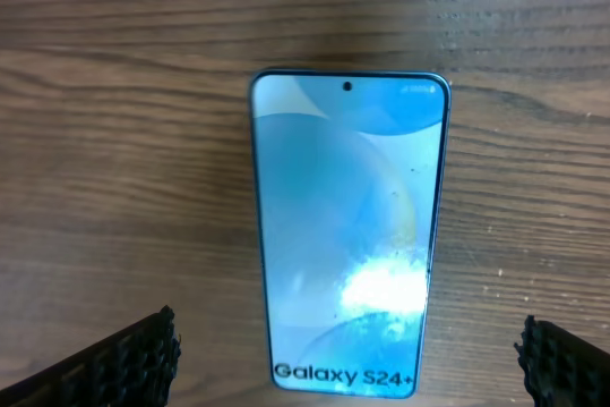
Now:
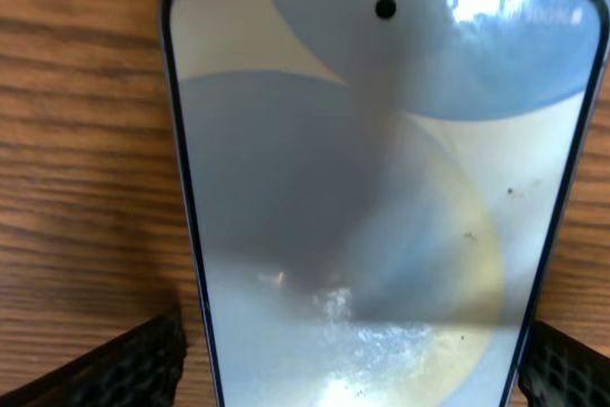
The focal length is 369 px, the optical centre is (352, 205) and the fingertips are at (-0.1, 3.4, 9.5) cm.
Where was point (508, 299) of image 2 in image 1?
[420, 230]
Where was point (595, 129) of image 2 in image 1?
[461, 140]
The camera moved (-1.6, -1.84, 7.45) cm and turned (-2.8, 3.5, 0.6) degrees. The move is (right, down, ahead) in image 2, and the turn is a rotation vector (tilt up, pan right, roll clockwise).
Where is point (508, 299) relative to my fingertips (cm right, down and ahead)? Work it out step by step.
Same point in image 1: (420, 230)
Lens distortion: small
Corrected for the turn = (420, 230) rotated by (2.8, -3.5, -0.6) degrees = (397, 211)
Parallax in x = 397 − 508 = -111 px
Pixels from centre = 397 − 352 = 45 px
Depth = (focal length × move right − pixels from centre × move ahead) ÷ parallax = (369 × (-1.6) − 45 × 7.45) ÷ (-111) = (-590.4 − 335.25) ÷ (-111) = -925.65 ÷ (-111) = 8.3 cm
Right of the camera = (x − centre x) × depth ÷ focal length = (508 − 352) × 8.3 ÷ 369 = 3.5 cm
Down from the camera = (y − centre y) × depth ÷ focal length = (299 − 205) × 8.3 ÷ 369 = 2.1 cm
From the fingertips = (right, down, depth) − fingertips = (3.5, 2.1, 8.3) − (-0.1, 3.4, 9.5) = (3.6, -1.3, -1.2) cm
Between the fingers? maybe
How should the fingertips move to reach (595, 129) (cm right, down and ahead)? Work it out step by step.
Same point in image 1: (461, 140)
Lens distortion: small
Corrected for the turn = (461, 140) rotated by (2.8, -3.5, -0.6) degrees = (437, 121)
Parallax in x = 437 − 595 = -158 px
Pixels from centre = 437 − 352 = 85 px
Depth = (focal length × move right − pixels from centre × move ahead) ÷ parallax = (369 × (-1.6) − 85 × 7.45) ÷ (-158) = (-590.4 − 633.25) ÷ (-158) = -1223.65 ÷ (-158) = 7.7 cm
Right of the camera = (x − centre x) × depth ÷ focal length = (595 − 352) × 7.7 ÷ 369 = 5.1 cm
Down from the camera = (y − centre y) × depth ÷ focal length = (129 − 205) × 7.7 ÷ 369 = -1.6 cm
From the fingertips = (right, down, depth) − fingertips = (5.1, -1.6, 7.7) − (-0.1, 3.4, 9.5) = (5.2, -5.0, -1.8) cm
Between the fingers? no
